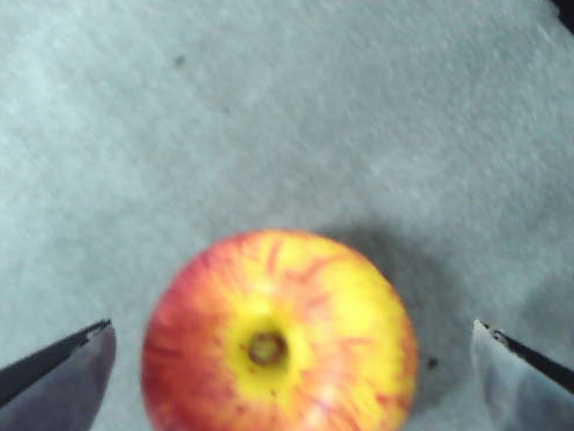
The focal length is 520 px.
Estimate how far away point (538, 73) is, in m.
0.177
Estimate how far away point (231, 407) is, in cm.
11.9
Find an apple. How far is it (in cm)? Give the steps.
Location: (280, 346)
Edge pixels: (143, 394), (411, 328)
Size in the image = √((411 − 143)² + (394 − 328)²) = 276 px
Real size ≈ 6.6 cm
Distance from the camera = focal length × real size / size in the image = 520 × 6.6 / 276 = 12.4 cm
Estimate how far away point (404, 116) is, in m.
0.183
